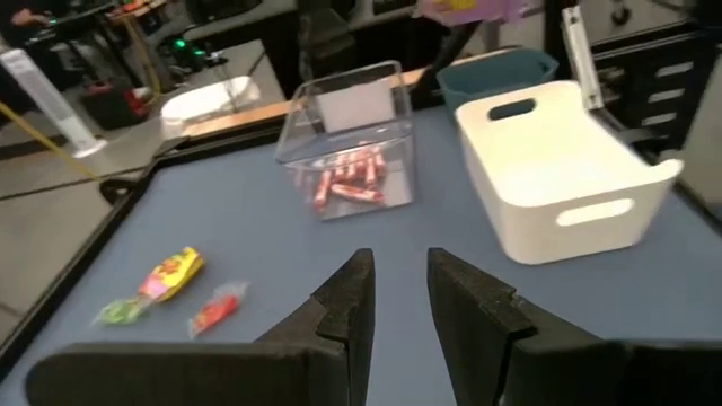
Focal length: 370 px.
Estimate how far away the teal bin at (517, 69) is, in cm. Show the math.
Actual size ≈ 16.7 cm
Edges: (442, 92), (550, 56)
Apparent size = √((550 − 442)² + (92 − 56)²) = 114 px
Distance from the camera = focal length × actual size / apparent size = 370 × 16.7 / 114 = 54.2 cm
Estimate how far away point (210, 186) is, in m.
0.602
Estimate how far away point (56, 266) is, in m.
2.090
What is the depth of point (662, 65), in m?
0.561
